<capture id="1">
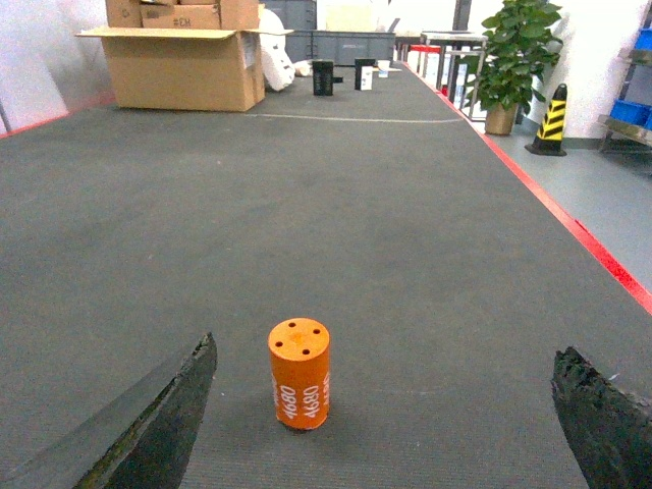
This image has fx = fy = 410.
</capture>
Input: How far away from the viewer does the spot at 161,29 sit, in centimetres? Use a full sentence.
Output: The camera sees the spot at 161,29 at a depth of 128.7cm.
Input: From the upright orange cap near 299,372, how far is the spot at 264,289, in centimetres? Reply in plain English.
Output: Straight-line distance, the upright orange cap near 299,372 to the spot at 264,289: 21.8cm.
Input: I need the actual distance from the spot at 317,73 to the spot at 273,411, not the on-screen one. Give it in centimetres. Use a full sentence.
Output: The spot at 317,73 and the spot at 273,411 sit about 162.9cm from each other.
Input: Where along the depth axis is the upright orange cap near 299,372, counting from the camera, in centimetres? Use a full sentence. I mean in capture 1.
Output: The estimated depth of the upright orange cap near 299,372 from the camera is 28.9cm.
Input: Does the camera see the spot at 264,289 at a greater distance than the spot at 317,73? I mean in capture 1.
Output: No.
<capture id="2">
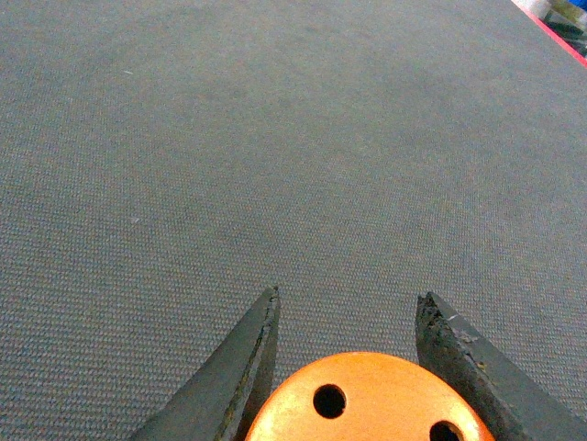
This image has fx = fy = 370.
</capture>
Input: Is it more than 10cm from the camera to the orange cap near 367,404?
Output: No.
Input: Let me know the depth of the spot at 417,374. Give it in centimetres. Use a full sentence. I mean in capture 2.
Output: As far as I can tell, the spot at 417,374 is 7.0cm from the camera.
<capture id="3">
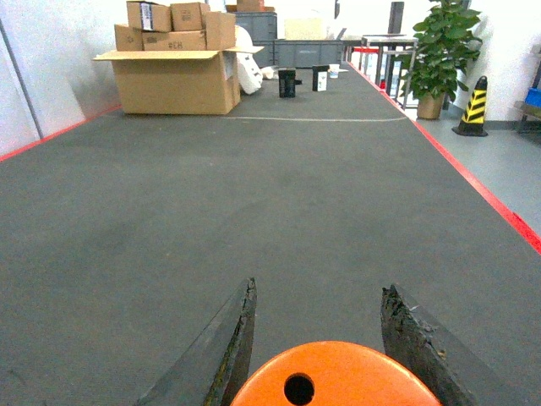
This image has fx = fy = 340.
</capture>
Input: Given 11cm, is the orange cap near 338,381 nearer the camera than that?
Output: Yes.
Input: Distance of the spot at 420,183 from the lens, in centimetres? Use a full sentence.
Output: The scene depth at the spot at 420,183 is 81.9cm.
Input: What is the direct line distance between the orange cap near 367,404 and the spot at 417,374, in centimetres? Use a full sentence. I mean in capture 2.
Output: The real-world distance between the orange cap near 367,404 and the spot at 417,374 is approximately 1.2cm.
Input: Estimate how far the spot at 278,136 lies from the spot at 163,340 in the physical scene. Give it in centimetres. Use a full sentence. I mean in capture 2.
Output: Measured in 3D, the distance from the spot at 163,340 to the spot at 278,136 is 17.1cm.
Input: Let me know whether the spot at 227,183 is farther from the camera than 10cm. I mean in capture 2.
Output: Yes.
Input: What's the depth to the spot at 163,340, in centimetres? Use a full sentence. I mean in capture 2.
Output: The depth of the spot at 163,340 is 15.0cm.
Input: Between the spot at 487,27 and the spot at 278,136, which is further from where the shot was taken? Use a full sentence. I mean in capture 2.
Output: Measured from the camera, the farther of the spot at 278,136 and the spot at 487,27 is the spot at 487,27.
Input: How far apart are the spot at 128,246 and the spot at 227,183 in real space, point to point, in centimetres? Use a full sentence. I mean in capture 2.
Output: Taking depth into account, the spot at 128,246 and the spot at 227,183 are 7.0cm apart.
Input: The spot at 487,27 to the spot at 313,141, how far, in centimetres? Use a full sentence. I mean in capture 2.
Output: A string stretched from the spot at 487,27 to the spot at 313,141 would measure 51.8cm.
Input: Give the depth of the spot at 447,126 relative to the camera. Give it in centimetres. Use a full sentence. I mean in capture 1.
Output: The spot at 447,126 has a depth from the camera of 125.9cm.
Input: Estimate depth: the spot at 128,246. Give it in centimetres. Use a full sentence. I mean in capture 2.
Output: The range from the camera to the spot at 128,246 is 17.8cm.
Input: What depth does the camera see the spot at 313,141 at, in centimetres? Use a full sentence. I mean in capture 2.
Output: As far as I can tell, the spot at 313,141 is 27.6cm from the camera.
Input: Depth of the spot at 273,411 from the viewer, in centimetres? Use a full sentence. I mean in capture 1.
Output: Looking through the camera, the spot at 273,411 is about 33.9cm away.
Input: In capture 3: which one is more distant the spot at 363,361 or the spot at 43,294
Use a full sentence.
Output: Of the spot at 363,361 and the spot at 43,294, the camera is farther from the spot at 43,294.
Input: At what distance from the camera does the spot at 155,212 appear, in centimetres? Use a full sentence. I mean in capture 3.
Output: Along the camera's viewing axis, the spot at 155,212 is 70.4cm out.
